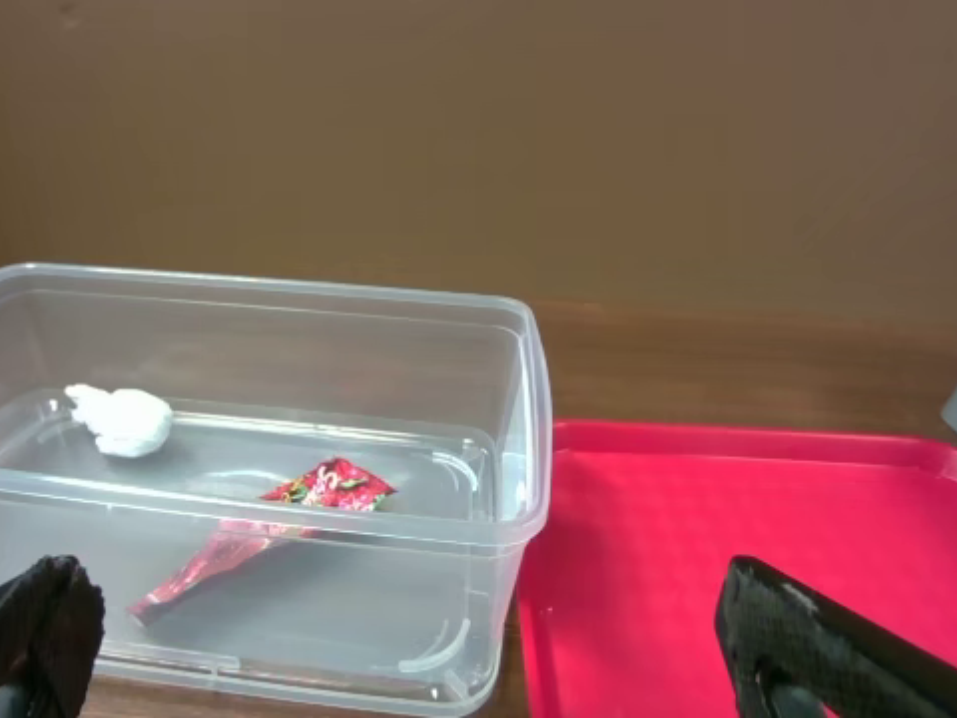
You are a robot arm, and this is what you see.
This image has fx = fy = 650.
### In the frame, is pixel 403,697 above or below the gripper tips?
Below.

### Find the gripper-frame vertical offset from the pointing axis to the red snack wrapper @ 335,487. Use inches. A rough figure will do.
6 down

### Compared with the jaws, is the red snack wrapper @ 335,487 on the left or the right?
left

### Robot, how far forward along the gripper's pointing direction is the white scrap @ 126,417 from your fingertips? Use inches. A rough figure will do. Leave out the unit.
10

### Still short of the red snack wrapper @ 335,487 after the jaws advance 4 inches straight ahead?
Yes.

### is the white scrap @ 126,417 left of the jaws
Yes.

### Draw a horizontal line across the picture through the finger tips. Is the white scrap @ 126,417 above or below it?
Above.

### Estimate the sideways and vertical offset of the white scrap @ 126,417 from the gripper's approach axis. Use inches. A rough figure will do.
7 left, then 5 down

